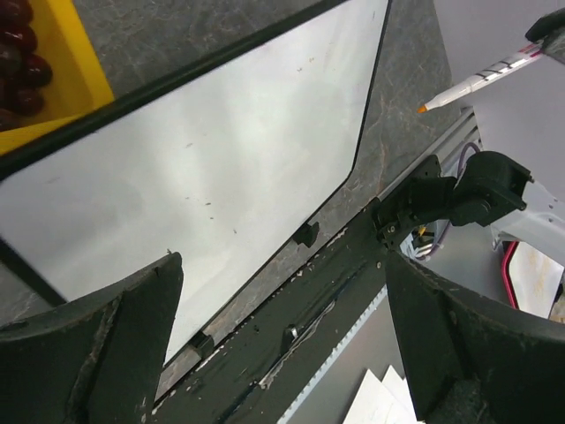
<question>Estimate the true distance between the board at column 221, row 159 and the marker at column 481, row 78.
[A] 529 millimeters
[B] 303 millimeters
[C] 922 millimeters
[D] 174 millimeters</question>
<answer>D</answer>
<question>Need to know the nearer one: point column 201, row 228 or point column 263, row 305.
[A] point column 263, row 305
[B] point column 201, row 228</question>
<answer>B</answer>
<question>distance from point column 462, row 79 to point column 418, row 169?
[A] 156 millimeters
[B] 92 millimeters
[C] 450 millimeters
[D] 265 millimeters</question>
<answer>D</answer>
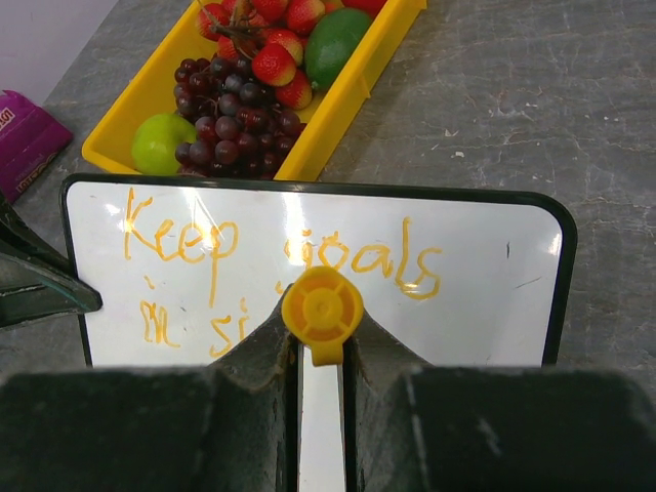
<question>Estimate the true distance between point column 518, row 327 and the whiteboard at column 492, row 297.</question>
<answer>18 millimeters.</answer>
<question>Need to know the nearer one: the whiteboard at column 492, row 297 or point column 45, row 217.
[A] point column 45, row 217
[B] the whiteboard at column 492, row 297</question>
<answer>B</answer>
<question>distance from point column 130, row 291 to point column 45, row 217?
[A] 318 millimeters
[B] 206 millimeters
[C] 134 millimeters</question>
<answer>A</answer>
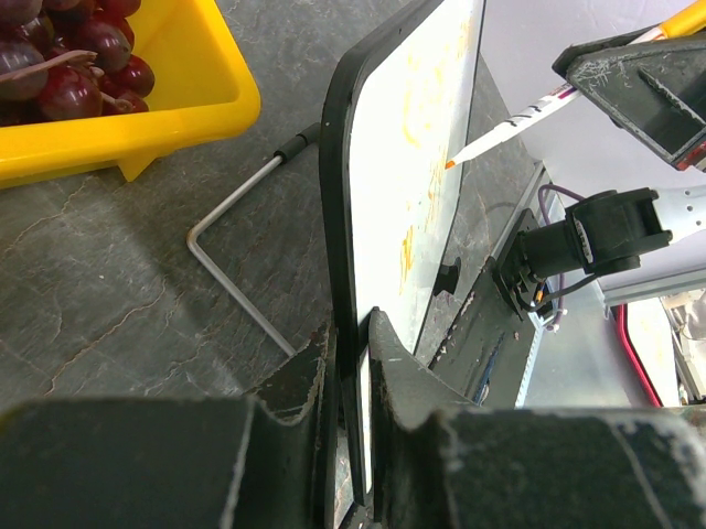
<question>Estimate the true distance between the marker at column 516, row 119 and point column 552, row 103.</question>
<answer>20 millimeters.</answer>
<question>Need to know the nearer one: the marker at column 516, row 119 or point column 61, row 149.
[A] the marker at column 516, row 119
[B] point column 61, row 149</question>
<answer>B</answer>
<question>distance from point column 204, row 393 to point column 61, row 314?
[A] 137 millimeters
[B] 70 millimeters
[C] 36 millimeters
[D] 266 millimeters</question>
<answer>B</answer>
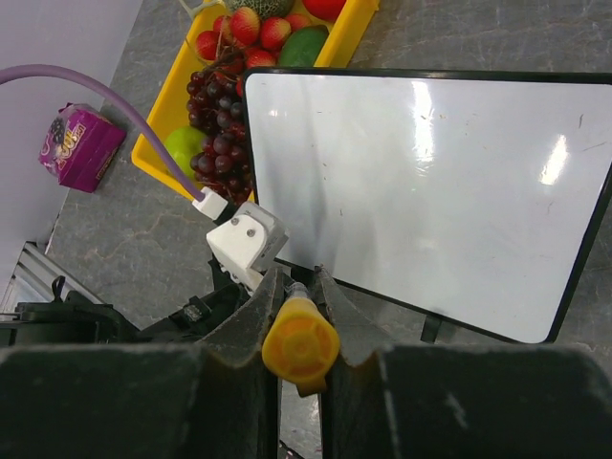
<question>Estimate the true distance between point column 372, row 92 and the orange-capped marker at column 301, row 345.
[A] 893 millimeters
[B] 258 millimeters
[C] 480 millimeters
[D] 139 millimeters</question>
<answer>B</answer>
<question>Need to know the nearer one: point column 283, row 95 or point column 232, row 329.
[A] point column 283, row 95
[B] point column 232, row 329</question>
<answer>B</answer>
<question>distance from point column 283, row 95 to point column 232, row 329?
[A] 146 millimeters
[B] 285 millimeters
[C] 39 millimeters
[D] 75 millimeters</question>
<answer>B</answer>
